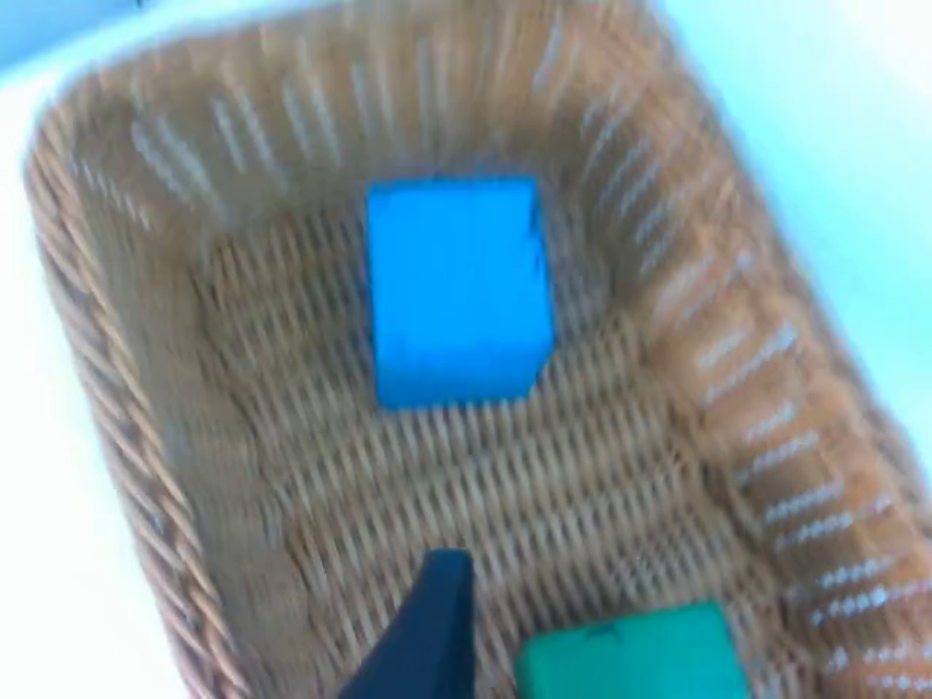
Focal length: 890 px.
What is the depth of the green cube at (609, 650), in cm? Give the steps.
Real size ≈ 5.3 cm
Edge pixels: (523, 650), (734, 650)
Apparent size = 734 - 523 = 211 px
Depth = focal length * real size / apparent size = 890 * 5.3 / 211 = 22.4 cm
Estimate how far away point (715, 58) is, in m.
0.359
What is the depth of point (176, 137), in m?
0.271
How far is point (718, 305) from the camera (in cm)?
27.5
